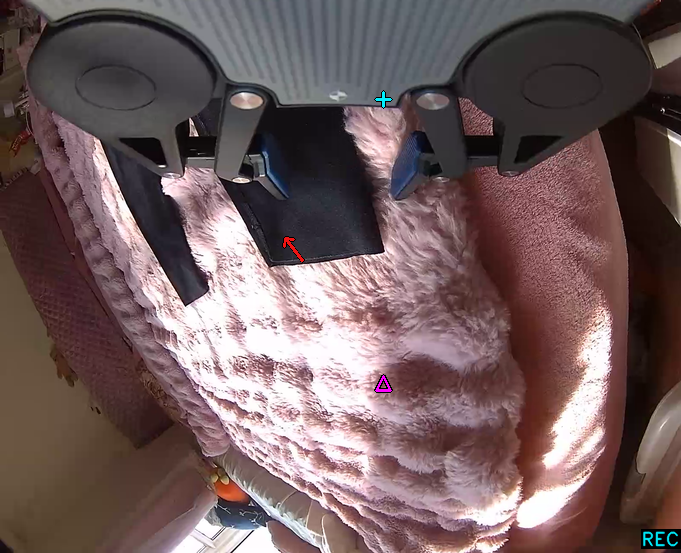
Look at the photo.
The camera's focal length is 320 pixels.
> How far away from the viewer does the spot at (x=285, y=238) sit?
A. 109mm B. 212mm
B
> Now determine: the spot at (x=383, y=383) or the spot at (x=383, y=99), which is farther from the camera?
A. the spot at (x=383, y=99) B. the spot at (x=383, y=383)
B
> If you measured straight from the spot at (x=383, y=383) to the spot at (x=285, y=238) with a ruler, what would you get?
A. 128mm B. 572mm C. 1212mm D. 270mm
A
